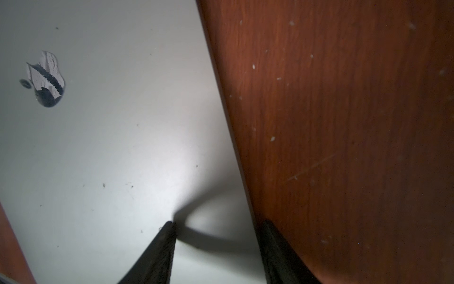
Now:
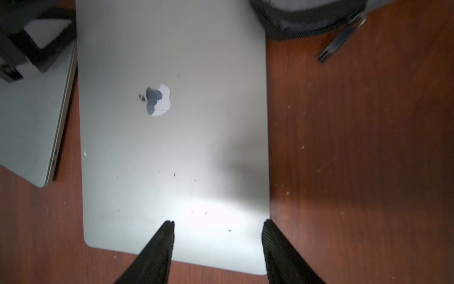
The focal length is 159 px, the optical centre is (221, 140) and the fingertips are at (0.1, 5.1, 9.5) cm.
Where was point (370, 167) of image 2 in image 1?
[386, 179]
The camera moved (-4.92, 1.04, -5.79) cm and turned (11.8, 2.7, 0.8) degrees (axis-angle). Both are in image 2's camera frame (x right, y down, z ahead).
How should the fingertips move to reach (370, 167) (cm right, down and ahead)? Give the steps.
Same point in image 1: (386, 179)
Lens distortion: small
Corrected for the turn = (386, 179) rotated by (-11.8, -2.7, -0.8) degrees = (383, 211)
Disparity in y = 211 - 167 = 44 px
Pixels from centre = 211 - 140 = 71 px
Depth = (focal length * move down - pixels from centre * move ahead) / disparity = (159 * 1.04 - 71 * (-5.79)) / 44 = (165.36 - (-411.09)) / 44 = 576.45 / 44 = 13.1 cm
Right of the camera = (x - centre x) * depth / focal length = (370 - 221) * 13.1 / 159 = 12.3 cm
Down from the camera = (y - centre y) * depth / focal length = (167 - 140) * 13.1 / 159 = 2.2 cm
Offset = (right, down, depth) - fingertips = (12.3, 2.2, 13.1) - (0.1, 5.1, 9.5) = (12.2, -2.9, 3.6) cm
If I closed now, would that point be between the fingertips? no
